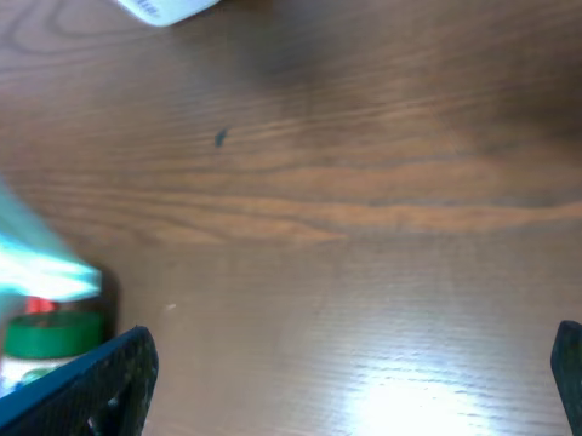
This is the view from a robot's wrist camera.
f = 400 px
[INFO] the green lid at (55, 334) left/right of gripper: left
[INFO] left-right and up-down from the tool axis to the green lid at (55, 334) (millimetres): left: 230 / down: 140
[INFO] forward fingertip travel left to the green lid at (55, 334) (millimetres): 166
